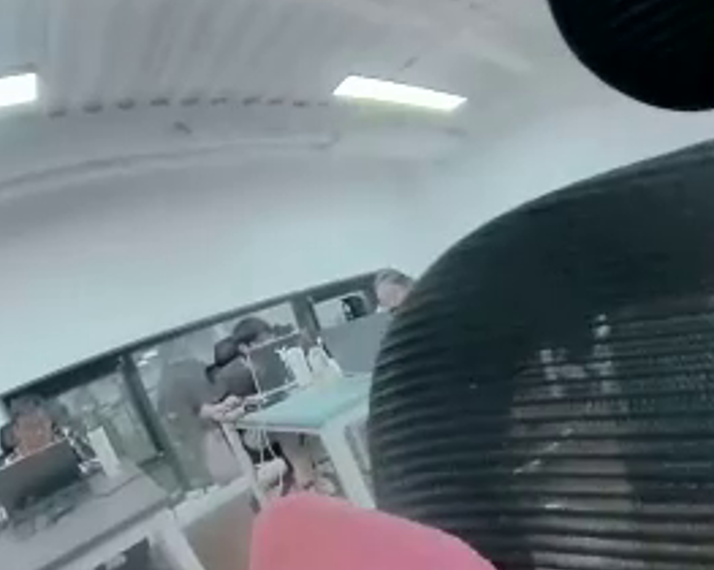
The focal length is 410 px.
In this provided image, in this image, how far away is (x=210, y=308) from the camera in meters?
3.45

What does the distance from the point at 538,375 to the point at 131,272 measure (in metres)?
3.54

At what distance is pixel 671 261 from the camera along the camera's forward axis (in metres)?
0.07

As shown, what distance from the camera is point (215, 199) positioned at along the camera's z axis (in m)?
3.62

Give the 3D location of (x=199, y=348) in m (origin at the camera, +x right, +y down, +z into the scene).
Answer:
(-1.299, 0.481, 3.407)

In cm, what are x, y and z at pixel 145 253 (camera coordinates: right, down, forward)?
(-163.5, -27.9, 324.3)

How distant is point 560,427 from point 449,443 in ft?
0.10

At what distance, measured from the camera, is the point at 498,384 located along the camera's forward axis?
95mm

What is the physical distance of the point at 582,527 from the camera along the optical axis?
71mm

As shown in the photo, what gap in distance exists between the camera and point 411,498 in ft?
0.38

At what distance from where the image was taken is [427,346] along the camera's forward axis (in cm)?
11.3

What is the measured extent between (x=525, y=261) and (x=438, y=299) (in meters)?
0.03

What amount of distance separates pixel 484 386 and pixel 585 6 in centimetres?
9.5

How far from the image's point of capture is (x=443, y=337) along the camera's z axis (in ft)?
0.36

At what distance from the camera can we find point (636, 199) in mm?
80

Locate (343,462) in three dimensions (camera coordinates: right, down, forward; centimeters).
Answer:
(-6.4, 57.7, 129.0)
